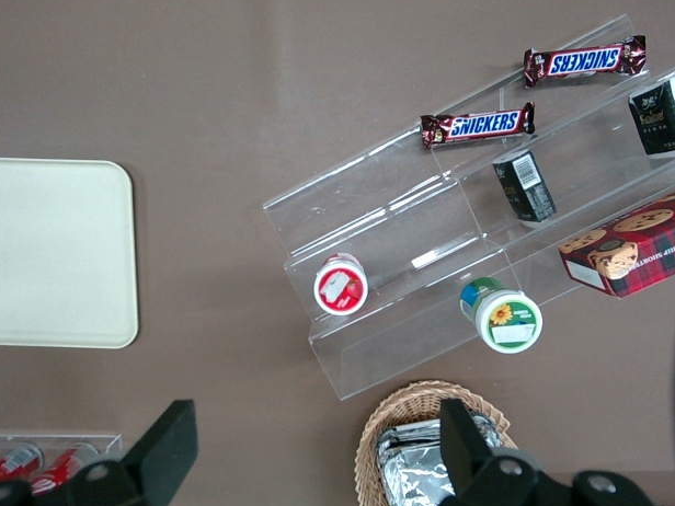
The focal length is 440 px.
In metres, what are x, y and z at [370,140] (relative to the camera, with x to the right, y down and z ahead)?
(0.043, -0.144, 0.554)

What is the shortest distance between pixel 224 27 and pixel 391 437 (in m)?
0.560

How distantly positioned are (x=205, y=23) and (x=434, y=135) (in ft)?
1.026

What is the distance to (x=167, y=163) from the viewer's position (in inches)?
22.57

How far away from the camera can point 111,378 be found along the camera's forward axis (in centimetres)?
63.1

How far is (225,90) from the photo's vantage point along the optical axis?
1.824 ft

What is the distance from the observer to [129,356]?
0.623 metres

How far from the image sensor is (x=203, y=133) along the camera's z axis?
1.852 ft

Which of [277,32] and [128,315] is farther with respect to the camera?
[128,315]

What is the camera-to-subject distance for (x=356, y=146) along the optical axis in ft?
1.827

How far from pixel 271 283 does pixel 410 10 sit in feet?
1.267

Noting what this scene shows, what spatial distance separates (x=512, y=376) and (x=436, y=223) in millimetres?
242

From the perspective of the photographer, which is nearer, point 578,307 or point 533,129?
point 533,129

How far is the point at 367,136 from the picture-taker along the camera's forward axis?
1.818 feet

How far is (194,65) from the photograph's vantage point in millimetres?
552

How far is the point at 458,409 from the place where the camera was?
12.9 centimetres

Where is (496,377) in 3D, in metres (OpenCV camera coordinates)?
(0.223, 0.174, 0.604)

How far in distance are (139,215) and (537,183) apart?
48.8 centimetres

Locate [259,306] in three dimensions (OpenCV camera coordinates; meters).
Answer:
(-0.108, 0.073, 0.601)

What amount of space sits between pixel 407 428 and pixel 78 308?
1.563 feet

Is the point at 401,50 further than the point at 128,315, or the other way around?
the point at 128,315
